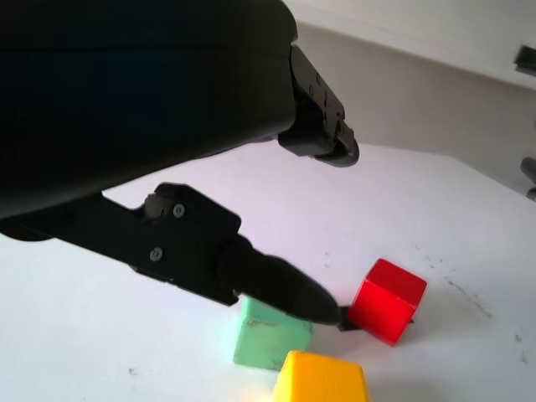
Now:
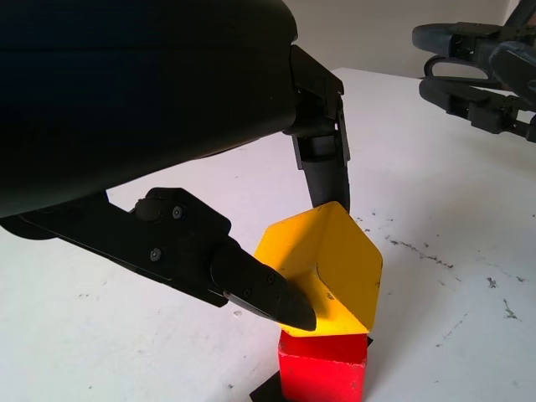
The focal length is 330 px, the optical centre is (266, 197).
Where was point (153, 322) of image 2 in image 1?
[265, 241]
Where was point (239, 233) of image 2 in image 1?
[331, 217]
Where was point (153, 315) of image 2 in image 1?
[265, 238]
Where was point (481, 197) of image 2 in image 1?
out of view
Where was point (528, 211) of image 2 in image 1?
out of view
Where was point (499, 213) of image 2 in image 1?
out of view
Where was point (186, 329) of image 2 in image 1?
[286, 253]
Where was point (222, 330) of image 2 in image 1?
[311, 262]
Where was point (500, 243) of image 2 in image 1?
out of view
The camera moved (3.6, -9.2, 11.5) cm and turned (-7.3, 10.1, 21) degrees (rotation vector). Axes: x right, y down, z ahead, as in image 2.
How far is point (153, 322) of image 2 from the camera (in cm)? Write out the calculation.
Same point in image 1: (265, 241)
Lens distortion: small
Corrected for the turn = (265, 241) rotated by (7.3, -10.1, -21) degrees = (216, 208)
Shift in y = 208 - 322 = -114 px
Pixels from centre = 208 - 197 = 11 px
Depth = (focal length * move down - pixels from centre * move ahead) / shift = (330 * (-9.2) - 11 * 11.5) / (-114) = (-3036 - 126.5) / (-114) = -3162.5 / (-114) = 27.7 cm
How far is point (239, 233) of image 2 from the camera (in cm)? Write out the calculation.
Same point in image 1: (331, 217)
Lens distortion: small
Corrected for the turn = (331, 217) rotated by (7.3, -10.1, -21) degrees = (269, 162)
Shift in y = 162 - 233 = -71 px
Pixels from centre = 162 - 197 = -35 px
Depth = (focal length * move down - pixels from centre * move ahead) / shift = (330 * (-9.2) - (-35) * 11.5) / (-71) = (-3036 - (-402.5)) / (-71) = -2633.5 / (-71) = 37.1 cm
